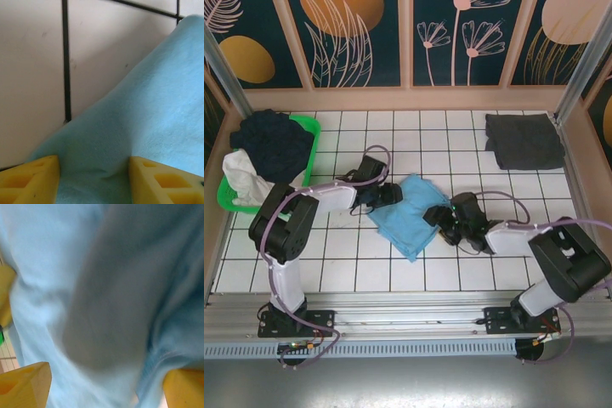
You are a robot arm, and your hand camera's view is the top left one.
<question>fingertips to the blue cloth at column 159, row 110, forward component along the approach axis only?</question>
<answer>1.8 cm.</answer>
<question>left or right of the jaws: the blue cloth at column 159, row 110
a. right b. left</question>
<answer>a</answer>
